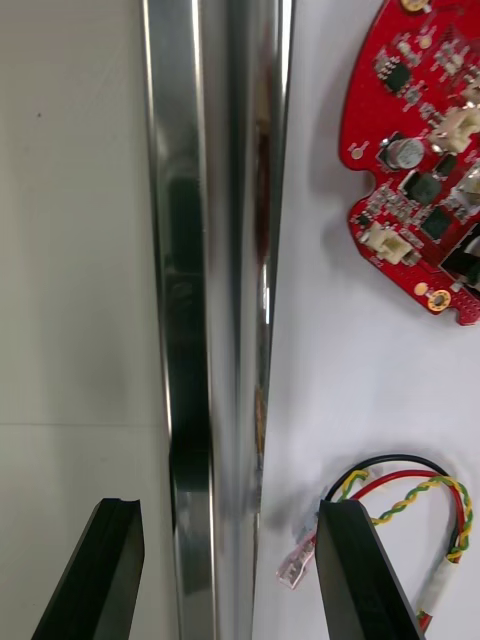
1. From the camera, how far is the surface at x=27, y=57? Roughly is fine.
The distance between the camera and the surface at x=27, y=57 comes out to 0.10 metres.
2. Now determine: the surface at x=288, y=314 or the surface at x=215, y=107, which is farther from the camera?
Out of the surface at x=288, y=314 and the surface at x=215, y=107, the one further from the camera is the surface at x=288, y=314.
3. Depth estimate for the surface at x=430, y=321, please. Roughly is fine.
The surface at x=430, y=321 sits 0.11 metres from the camera.
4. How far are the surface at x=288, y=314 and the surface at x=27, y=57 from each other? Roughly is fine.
The distance of the surface at x=288, y=314 from the surface at x=27, y=57 is about 0.10 metres.
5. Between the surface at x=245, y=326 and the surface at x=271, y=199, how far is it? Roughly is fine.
In the real scene, the surface at x=271, y=199 and the surface at x=245, y=326 are separated by 0.03 metres, point to point.
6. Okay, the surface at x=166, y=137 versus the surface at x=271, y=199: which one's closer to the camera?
Checking the surface at x=166, y=137 against the surface at x=271, y=199, the one with less depth is the surface at x=166, y=137.
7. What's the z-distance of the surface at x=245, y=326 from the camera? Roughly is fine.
Measured from the camera, the surface at x=245, y=326 is 0.10 metres away.
